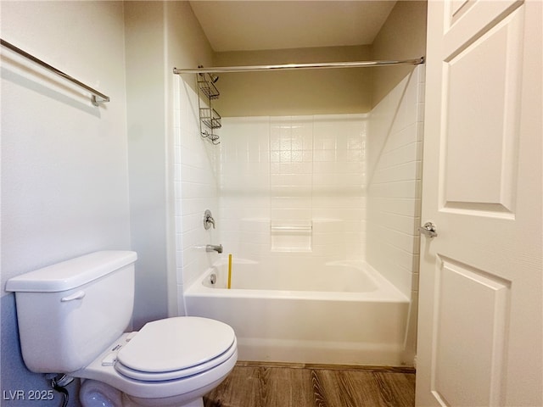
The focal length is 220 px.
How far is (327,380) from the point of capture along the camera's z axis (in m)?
1.25

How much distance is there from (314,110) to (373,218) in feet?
3.70

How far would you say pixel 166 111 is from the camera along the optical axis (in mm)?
1248

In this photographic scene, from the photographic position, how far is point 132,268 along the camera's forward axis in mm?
1041

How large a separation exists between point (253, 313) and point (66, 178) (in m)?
1.17

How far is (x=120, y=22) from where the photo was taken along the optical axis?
1214 mm

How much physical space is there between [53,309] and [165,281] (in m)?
0.58

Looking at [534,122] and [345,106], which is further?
[345,106]

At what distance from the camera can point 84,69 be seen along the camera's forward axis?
100 centimetres

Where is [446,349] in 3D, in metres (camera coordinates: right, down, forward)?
(0.66, 0.55, 0.81)

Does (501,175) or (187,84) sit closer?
(501,175)

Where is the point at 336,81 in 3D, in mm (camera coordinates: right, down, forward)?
(602, -1129, 2012)

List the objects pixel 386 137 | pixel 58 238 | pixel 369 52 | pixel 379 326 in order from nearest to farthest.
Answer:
1. pixel 58 238
2. pixel 379 326
3. pixel 386 137
4. pixel 369 52

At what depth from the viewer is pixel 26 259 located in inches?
30.4

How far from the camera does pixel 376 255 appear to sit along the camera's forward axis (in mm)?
1777

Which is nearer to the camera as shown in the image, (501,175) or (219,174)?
(501,175)

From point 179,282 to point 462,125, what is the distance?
1550 mm

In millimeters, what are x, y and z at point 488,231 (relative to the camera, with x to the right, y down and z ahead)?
(649, 83, 650)

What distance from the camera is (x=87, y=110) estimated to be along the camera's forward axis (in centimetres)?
102

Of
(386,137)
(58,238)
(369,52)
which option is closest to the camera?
(58,238)

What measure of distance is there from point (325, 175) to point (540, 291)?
63.6 inches

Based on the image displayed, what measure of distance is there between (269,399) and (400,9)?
2488 millimetres

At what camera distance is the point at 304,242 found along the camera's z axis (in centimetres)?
209
